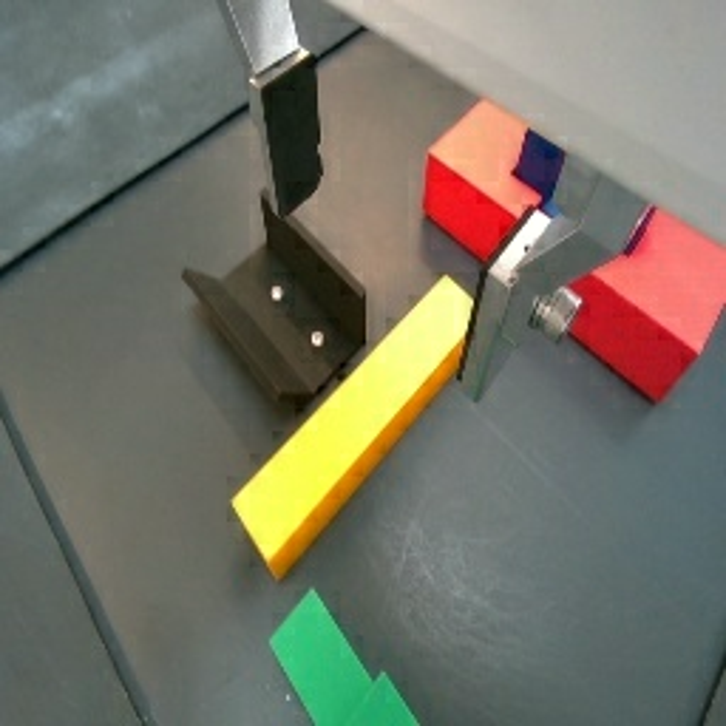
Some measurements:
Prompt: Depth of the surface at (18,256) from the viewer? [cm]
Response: around 39.9 cm

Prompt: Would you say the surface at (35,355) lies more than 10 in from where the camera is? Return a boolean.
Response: true

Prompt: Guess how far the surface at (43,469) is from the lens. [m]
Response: around 0.314 m

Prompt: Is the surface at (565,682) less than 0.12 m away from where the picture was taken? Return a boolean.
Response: false

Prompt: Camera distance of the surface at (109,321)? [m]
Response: around 0.370 m

